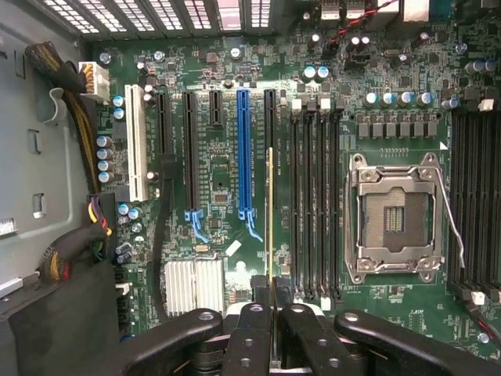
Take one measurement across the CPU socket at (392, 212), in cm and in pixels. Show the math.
Physical span ≈ 8.3 cm
Opposite edges: (392, 166), (394, 273)
Span in the image = √((394 - 392)² + (273 - 166)²) = 107 px
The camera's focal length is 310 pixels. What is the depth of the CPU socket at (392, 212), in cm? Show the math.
Distance = focal length × physical span / span in the image = 310 × 8.3 / 107 = 24.0 cm
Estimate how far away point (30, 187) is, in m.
0.18
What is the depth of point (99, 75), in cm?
21.9
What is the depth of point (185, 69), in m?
0.24
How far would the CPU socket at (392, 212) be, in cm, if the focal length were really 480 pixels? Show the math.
Distance = focal length × physical span / span in the image = 480 × 8.3 / 107 = 37.2 cm
